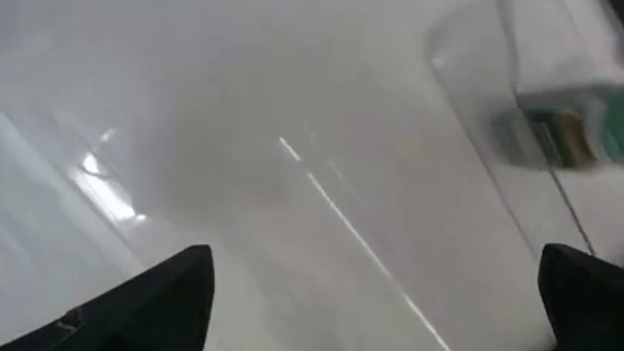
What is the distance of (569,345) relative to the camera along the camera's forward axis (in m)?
0.094

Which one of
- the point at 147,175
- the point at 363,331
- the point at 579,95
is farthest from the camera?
the point at 363,331

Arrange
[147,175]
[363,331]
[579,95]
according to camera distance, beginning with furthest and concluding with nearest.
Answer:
[363,331] > [147,175] > [579,95]

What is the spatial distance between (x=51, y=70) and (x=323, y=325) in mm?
232

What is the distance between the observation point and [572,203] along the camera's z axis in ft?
1.237

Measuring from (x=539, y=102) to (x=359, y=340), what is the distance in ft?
0.658

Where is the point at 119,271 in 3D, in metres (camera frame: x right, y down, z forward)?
(-0.117, 0.059, 0.313)

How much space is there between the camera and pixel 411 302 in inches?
14.11

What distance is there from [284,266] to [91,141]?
5.58 inches

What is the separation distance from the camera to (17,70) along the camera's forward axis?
0.963 ft

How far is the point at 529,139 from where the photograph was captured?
0.313 metres

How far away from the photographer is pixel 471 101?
1.161 ft

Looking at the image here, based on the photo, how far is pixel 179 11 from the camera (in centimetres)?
31.0

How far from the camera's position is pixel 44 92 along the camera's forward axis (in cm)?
29.7

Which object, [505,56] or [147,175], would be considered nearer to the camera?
[147,175]

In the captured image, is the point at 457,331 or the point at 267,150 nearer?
the point at 267,150

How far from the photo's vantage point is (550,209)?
0.374 meters

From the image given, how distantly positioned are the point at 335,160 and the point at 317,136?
0.066ft

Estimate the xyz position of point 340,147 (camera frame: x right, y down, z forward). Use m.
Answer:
(0.020, -0.019, 0.338)

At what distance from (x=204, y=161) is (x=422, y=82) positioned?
0.514 ft

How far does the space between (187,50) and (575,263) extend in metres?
0.271

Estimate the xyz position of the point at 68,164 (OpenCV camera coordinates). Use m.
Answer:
(-0.142, -0.006, 0.303)
